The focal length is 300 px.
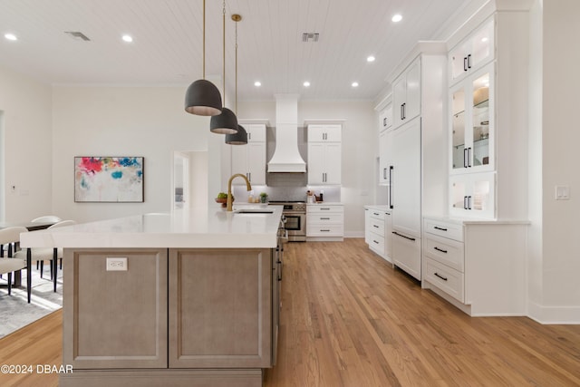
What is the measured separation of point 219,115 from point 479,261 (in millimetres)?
2774

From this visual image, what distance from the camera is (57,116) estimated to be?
615 cm

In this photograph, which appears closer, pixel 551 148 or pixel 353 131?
pixel 551 148

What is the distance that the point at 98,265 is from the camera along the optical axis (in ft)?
5.32

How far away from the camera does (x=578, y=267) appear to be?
101 inches

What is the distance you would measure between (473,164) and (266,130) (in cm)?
494

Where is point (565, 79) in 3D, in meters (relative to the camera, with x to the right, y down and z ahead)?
(2.36, -0.98, 2.58)

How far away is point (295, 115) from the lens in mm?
6895

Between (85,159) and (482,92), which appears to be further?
(85,159)

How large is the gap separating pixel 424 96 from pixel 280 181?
13.7ft

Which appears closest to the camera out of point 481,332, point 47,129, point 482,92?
point 481,332

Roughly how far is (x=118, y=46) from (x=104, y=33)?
0.40m

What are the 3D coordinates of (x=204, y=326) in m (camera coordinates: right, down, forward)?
(-0.46, 0.72, 1.63)

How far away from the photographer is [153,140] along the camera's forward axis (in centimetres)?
618

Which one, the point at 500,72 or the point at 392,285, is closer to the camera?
the point at 500,72

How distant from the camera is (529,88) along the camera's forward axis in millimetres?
2717

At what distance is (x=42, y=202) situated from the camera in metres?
5.92

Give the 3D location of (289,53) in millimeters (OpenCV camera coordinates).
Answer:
(-7, -2253, 4863)

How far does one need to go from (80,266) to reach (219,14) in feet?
11.2

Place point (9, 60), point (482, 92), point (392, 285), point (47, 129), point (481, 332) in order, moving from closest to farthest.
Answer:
point (481, 332), point (482, 92), point (392, 285), point (9, 60), point (47, 129)

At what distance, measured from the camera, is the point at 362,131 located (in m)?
7.30

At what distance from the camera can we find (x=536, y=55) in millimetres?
2637

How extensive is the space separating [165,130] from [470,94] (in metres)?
5.38
